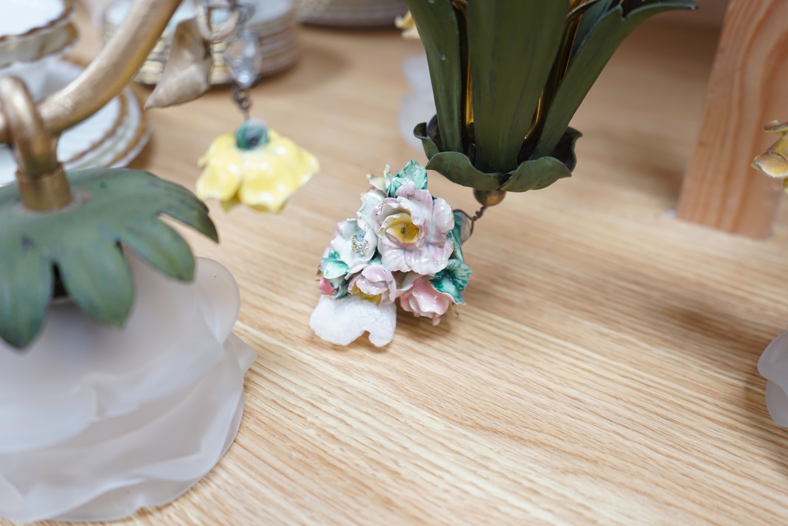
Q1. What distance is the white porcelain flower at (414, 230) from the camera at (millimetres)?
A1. 306

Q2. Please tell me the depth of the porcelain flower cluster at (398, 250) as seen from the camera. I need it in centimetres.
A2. 31.0

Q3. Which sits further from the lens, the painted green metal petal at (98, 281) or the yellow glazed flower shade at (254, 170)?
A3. yellow glazed flower shade

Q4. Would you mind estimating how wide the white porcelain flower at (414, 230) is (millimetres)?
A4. 31

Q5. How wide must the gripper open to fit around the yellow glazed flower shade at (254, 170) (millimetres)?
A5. 43

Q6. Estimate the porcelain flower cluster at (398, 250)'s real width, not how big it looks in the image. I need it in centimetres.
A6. 5.7

